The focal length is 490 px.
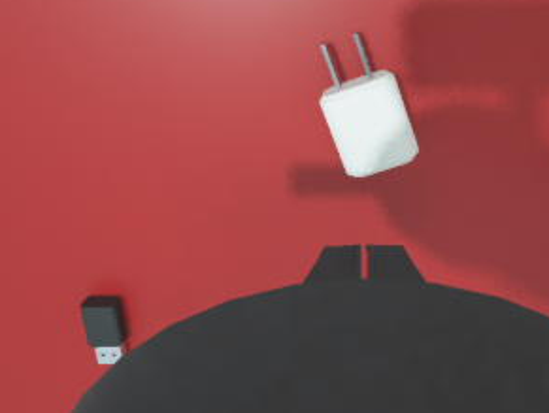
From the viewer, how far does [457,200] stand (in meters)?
0.205

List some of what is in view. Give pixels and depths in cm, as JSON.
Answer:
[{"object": "plug", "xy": [368, 119], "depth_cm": 17.6}]

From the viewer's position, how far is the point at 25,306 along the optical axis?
26.8 cm

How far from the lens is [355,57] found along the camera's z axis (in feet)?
0.602

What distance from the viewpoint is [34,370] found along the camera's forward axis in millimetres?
286

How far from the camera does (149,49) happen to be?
197 mm

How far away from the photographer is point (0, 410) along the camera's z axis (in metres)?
0.303

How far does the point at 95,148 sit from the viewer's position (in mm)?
221

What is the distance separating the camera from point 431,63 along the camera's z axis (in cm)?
17.9
